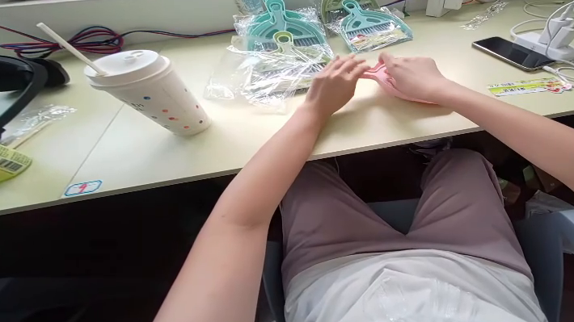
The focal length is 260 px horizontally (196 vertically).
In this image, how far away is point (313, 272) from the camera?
432 mm

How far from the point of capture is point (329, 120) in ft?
1.242

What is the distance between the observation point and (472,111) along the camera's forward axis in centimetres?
24.9

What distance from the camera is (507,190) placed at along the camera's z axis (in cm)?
83.4

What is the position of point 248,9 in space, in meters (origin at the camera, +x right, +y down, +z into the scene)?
(-0.096, -0.465, 0.588)

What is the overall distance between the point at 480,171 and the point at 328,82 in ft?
1.466

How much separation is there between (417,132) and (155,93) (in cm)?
36.3

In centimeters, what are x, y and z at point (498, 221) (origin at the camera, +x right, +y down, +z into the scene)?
(37.0, 15.0, 40.2)

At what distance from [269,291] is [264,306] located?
0.026 m

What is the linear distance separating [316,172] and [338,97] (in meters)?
0.302

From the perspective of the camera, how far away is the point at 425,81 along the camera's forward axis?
291 mm

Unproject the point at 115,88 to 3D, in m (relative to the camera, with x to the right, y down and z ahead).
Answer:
(-0.191, -0.114, 0.348)

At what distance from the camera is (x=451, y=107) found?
26.5 centimetres

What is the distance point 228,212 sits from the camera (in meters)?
0.299

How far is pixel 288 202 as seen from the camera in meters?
0.574

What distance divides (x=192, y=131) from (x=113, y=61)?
5.85 inches

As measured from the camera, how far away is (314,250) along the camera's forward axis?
1.529 feet
